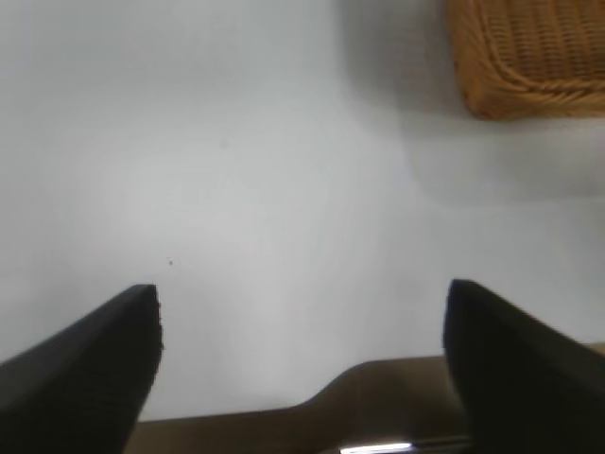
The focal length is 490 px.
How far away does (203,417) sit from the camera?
0.308 meters

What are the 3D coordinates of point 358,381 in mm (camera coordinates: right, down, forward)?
(33, 111, 321)

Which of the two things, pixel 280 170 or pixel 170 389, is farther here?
pixel 280 170

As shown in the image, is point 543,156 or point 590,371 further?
point 543,156

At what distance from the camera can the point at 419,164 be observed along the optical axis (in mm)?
370

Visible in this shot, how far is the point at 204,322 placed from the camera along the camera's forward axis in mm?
321

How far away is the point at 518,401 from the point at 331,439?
0.815 feet

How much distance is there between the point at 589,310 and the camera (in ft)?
1.165

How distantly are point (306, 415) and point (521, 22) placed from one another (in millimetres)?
358

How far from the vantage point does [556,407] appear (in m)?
0.076

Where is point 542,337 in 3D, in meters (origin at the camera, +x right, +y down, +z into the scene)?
(0.043, 0.023, 0.089)

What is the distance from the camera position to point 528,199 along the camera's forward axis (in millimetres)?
372

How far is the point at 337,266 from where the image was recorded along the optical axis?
340mm

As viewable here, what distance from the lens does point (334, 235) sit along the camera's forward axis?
1.137 feet

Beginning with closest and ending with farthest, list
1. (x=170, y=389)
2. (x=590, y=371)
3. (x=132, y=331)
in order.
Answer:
(x=590, y=371) < (x=132, y=331) < (x=170, y=389)

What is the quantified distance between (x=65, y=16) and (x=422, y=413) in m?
0.385

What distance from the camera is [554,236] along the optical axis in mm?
366

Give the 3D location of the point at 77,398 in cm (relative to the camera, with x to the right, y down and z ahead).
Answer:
(-3.9, 3.1, 8.3)

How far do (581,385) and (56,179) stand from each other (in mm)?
344

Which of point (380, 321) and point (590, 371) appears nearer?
point (590, 371)

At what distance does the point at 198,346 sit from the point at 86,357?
0.241m

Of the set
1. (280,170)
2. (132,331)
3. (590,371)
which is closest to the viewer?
(590,371)

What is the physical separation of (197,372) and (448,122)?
0.259m
